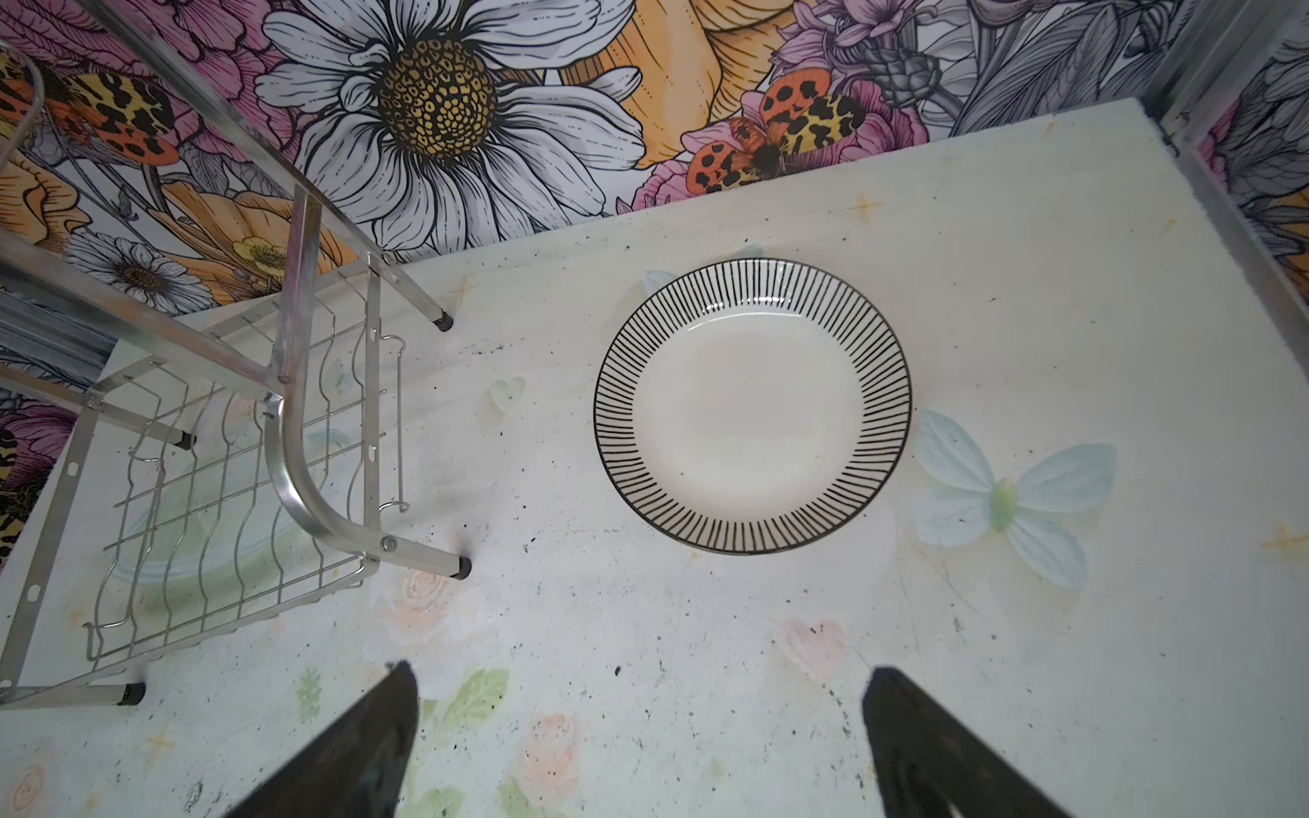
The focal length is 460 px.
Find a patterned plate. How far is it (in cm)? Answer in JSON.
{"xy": [752, 387], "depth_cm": 34.1}
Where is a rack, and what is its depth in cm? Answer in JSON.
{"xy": [247, 467], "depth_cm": 45.2}
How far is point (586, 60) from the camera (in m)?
0.344
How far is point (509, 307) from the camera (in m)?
0.438
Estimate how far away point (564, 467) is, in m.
0.361
